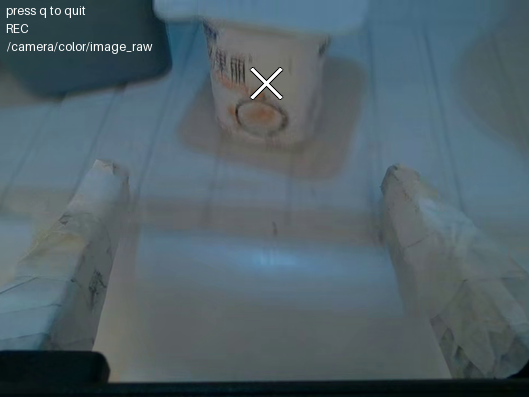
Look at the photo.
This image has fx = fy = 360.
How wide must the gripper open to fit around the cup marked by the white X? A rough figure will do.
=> Approx. 43 millimeters
